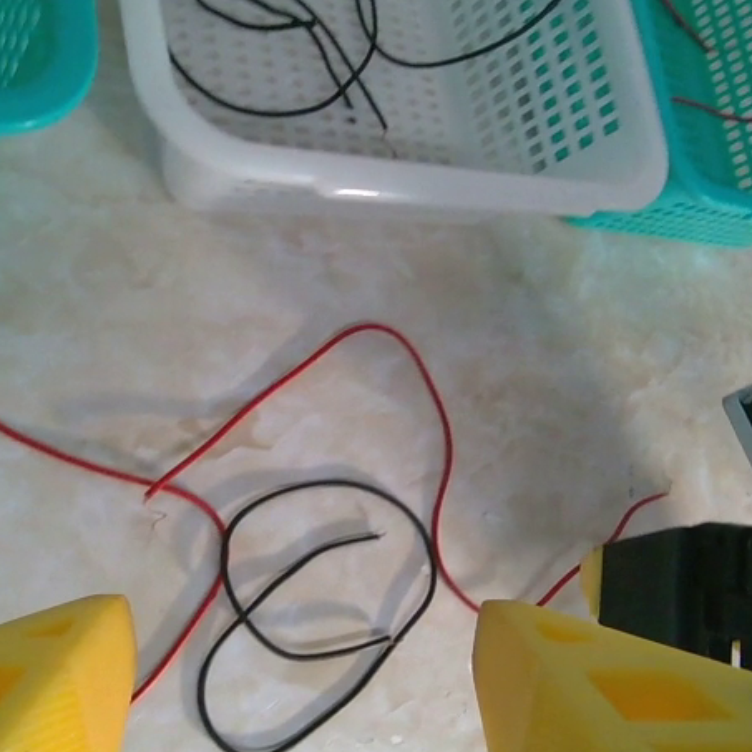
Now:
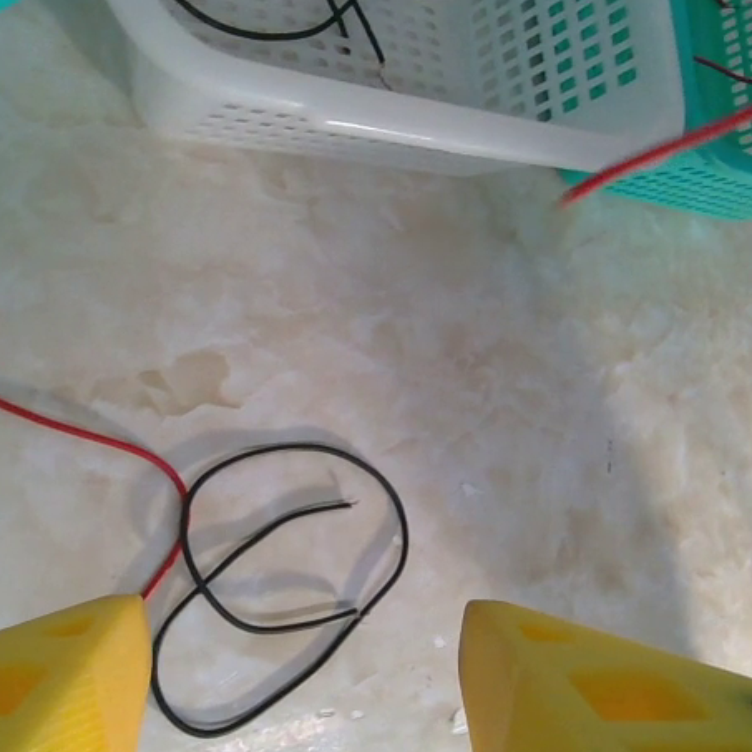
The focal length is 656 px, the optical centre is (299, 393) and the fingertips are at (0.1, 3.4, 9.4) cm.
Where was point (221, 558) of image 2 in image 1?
[260, 590]
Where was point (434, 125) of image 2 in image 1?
[433, 186]
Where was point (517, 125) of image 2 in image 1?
[510, 180]
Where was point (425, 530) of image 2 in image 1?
[452, 559]
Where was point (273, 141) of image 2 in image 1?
[289, 207]
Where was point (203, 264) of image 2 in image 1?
[231, 320]
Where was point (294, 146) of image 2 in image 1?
[309, 210]
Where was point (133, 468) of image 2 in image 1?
[176, 508]
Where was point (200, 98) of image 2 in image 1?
[220, 177]
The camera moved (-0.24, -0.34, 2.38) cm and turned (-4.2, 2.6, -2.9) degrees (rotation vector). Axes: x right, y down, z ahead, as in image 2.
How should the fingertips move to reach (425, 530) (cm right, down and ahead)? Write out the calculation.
In image 1: (452, 559)
Lens distortion: small, but the point shifts too little to triangulate reliably
Depth ≈ 32.7 cm
Right of the camera = (x − centre x) × depth ÷ focal length = (425 − 299) × 32.7 ÷ 656 = 6.3 cm
Down from the camera = (y − centre y) × depth ÷ focal length = (530 − 393) × 32.7 ÷ 656 = 6.8 cm
Offset = (right, down, depth) − fingertips = (6.3, 6.8, 32.7) − (0.1, 3.4, 9.4) = (6.2, 3.4, 23.3) cm
Is that point where the fingertips would close? no
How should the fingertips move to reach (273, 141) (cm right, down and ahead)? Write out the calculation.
In image 1: (289, 207)
Lens distortion: small
Corrected for the turn = (289, 207) rotated by (4.2, -2.6, 2.9) degrees = (269, 153)
Parallax in y = 153 − 141 = 12 px
Pixels from centre = 153 − 393 = -240 px
Depth = (focal length × move down − pixels from centre × move ahead) ÷ parallax = (656 × (-0.34) − (-240) × 2.38) ÷ 12 = (-223.04 − (-571.2)) ÷ 12 = 348.16 ÷ 12 = 29.0 cm
Right of the camera = (x − centre x) × depth ÷ focal length = (273 − 299) × 29.0 ÷ 656 = -1.1 cm
Down from the camera = (y − centre y) × depth ÷ focal length = (141 − 393) × 29.0 ÷ 656 = -11.1 cm
Offset = (right, down, depth) − fingertips = (-1.1, -11.1, 29.0) − (0.1, 3.4, 9.4) = (-1.2, -14.5, 19.6) cm
Is that point where the fingertips would close? no
